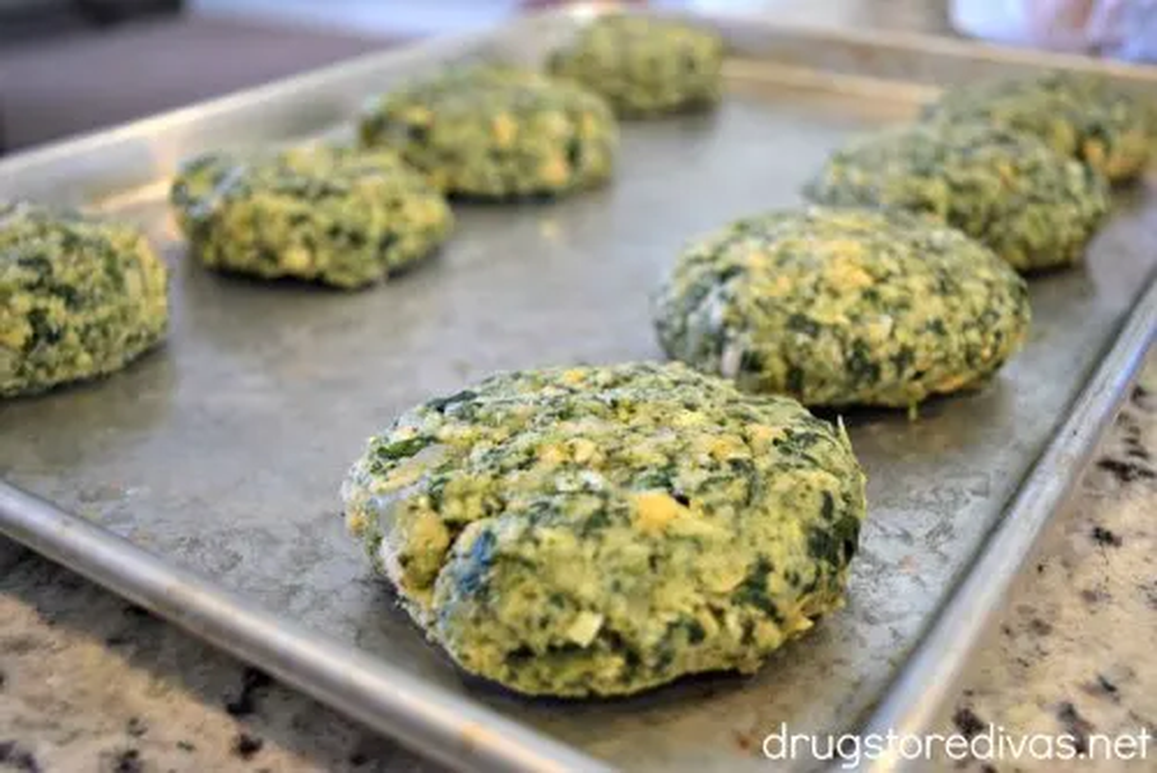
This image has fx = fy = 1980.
Relative to the camera, the round patty shape @ column 607, row 526 sits at a depth of 12.9 inches.
The longest visible dimension of the round patty shape @ column 607, row 526 is 3.4 inches.
